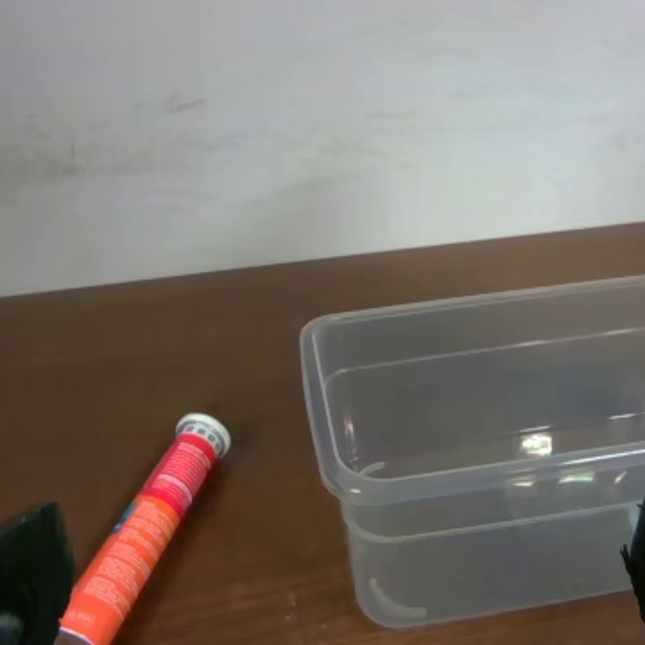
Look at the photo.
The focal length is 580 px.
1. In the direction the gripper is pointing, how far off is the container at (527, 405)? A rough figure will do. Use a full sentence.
Counting only the direction the gripper points, the container at (527, 405) is ahead of the jaw tips by 23 centimeters.
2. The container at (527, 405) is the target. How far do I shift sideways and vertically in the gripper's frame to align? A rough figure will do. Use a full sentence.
The gripper should go 11 centimeters to the right and 13 centimeters down.
